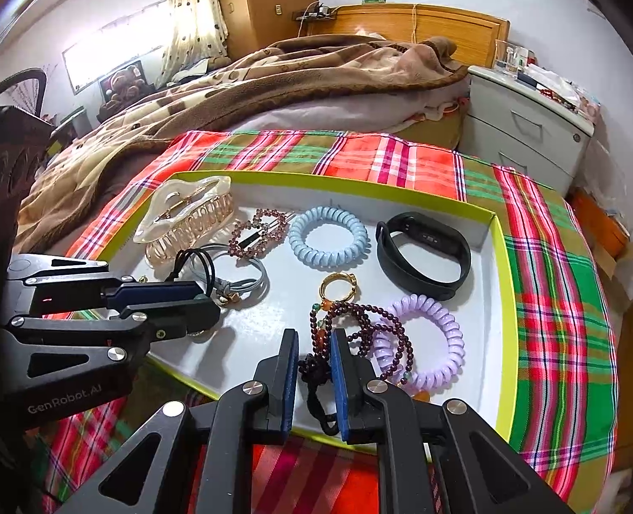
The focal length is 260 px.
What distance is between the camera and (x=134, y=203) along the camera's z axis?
0.829 ft

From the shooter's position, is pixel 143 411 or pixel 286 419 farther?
pixel 143 411

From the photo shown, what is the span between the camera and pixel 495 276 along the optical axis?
0.13 m

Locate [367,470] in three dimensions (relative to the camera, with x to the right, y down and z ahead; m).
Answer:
(0.025, 0.099, 0.089)

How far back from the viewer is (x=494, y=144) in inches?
23.15

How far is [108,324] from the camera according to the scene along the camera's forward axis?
7.9cm

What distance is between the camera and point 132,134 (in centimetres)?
57.6

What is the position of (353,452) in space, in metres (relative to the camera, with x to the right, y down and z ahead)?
(0.018, 0.092, 0.096)

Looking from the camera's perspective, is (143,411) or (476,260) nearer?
(143,411)

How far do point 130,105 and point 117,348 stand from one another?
2.21 m

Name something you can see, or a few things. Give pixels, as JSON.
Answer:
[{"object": "purple coil tie", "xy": [436, 339]}, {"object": "dark red bead bracelet", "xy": [356, 323]}]

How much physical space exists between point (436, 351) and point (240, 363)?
107 mm

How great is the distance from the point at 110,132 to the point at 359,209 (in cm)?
125.5

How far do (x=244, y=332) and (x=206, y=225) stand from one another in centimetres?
9.0

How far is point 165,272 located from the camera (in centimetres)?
17.1

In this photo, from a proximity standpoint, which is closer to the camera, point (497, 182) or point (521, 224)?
point (521, 224)

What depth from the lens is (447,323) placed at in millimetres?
129

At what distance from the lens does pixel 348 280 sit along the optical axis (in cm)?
15.8
